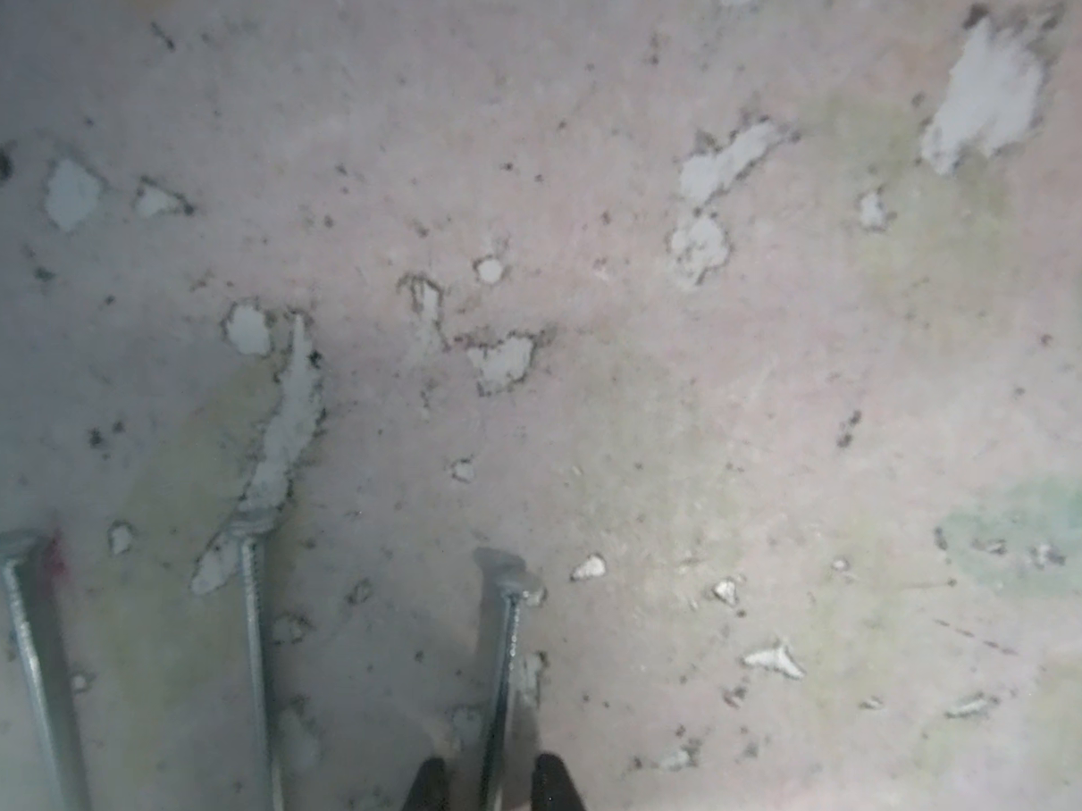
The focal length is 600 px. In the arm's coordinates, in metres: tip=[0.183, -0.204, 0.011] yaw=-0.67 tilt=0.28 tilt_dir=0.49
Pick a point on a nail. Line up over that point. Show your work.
Nail: pixel (504, 650)
Going straight down, the gripper lands at: (488, 763)
Gap right in the picture: about 0.002 m
Gap up in the picture: about 0.018 m
Picture right, in the arm's axes = (cos(yaw), sin(yaw)) = (cos(-0.67), sin(-0.67)) = (0.784, -0.621)
Picture up, in the arm's axes = (-sin(yaw), cos(yaw)) = (0.621, 0.784)
Move = gap right * picture right + gap up * picture up = 0.002 * (0.784, -0.621) + 0.018 * (0.621, 0.784) = (0.013, 0.013) m
New position = tip + move = (0.183, -0.204) + (0.013, 0.013) = (0.196, -0.191) m
Distance to move = sqrt(0.013^2 + 0.013^2) = 0.018 m
Already lined up (within 0.02 m)? 0.018 < 0.02, so yes
